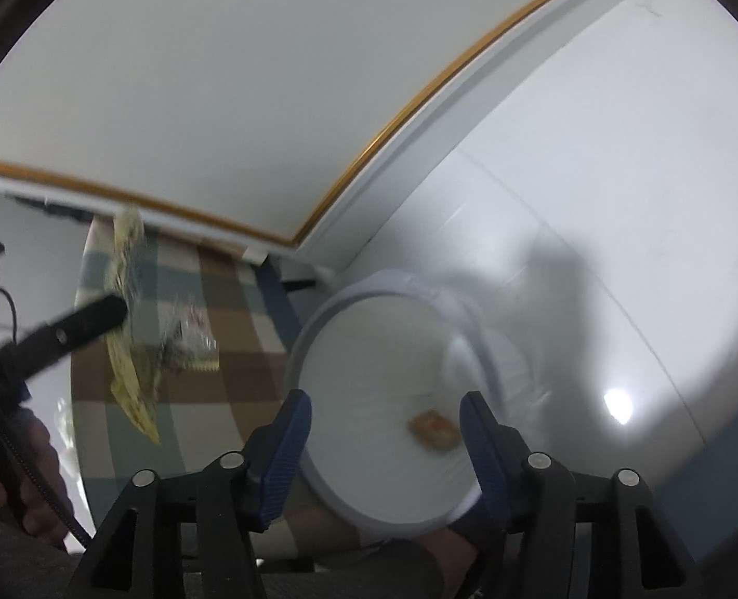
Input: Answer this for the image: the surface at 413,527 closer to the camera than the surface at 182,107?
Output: Yes
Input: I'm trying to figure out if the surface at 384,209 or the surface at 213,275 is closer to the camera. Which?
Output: The surface at 213,275
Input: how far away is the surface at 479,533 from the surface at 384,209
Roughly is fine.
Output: 49 cm
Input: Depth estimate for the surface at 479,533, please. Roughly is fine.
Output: 28 cm
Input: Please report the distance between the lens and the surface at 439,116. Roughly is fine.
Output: 41 cm
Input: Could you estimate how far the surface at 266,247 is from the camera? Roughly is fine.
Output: 45 cm
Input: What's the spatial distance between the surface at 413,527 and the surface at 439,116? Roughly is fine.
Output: 50 cm
